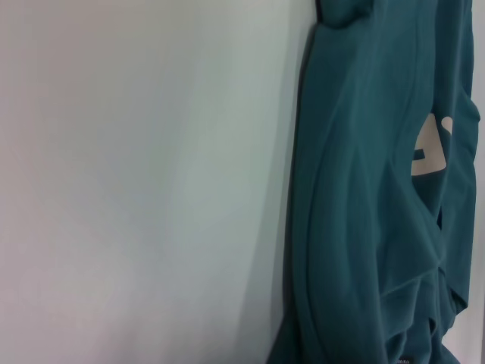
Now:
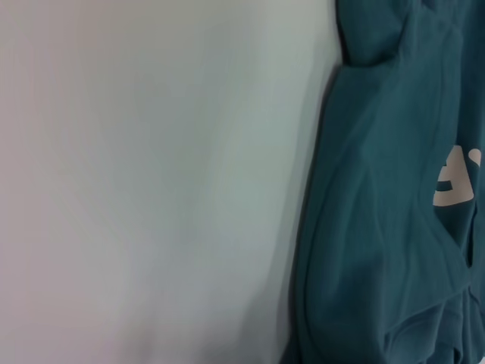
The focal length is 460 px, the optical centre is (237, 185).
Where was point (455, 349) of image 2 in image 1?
[431, 320]
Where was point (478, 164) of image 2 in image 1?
[450, 132]
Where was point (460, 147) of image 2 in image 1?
[433, 115]
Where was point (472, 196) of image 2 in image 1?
[445, 166]
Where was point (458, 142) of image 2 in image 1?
[433, 110]
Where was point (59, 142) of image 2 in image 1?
out of view
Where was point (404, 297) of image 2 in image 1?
[383, 269]
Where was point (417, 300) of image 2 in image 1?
[395, 272]
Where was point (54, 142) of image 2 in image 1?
out of view
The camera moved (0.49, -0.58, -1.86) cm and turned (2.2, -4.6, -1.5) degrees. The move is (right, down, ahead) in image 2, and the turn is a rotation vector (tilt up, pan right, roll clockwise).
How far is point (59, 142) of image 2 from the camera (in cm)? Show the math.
Match in image 1: out of view, so can't triangulate
Depth by eye ≈ 12.0 cm
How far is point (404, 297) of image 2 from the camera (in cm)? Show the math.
Match in image 1: (383, 269)
Lens distortion: small
Without the rotation = (383, 269) rotated by (-2.2, 4.6, 1.5) degrees = (424, 295)
Shift in x = 424 - 404 = 20 px
Pixels from centre = 424 - 237 = 187 px
Depth = (focal length * move right - pixels from centre * move ahead) / shift = (460 * 0.49 - 187 * (-1.86)) / 20 = (225.4 - (-347.82)) / 20 = 573.22 / 20 = 28.7 cm
